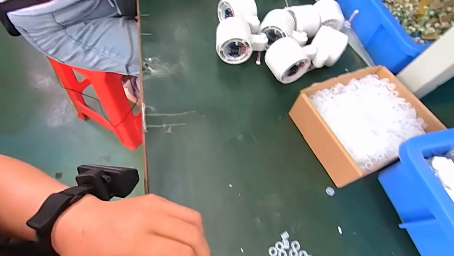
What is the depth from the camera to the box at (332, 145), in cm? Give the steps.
Opposite edges: (309, 148), (409, 89)
Physical span parallel to the image plane: about 16.9 cm
Apparent span = sqrt((409 - 309)^2 + (148 - 89)^2) = 116 px
Focal length: about 230 px
Depth = focal length * physical span / apparent span = 230 * 16.9 / 116 = 33.5 cm
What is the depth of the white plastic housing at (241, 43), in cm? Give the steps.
Opposite edges: (215, 40), (268, 40)
Physical span parallel to the image plane: about 8.9 cm
Apparent span = 268 - 215 = 53 px
Depth = focal length * physical span / apparent span = 230 * 8.9 / 53 = 38.6 cm
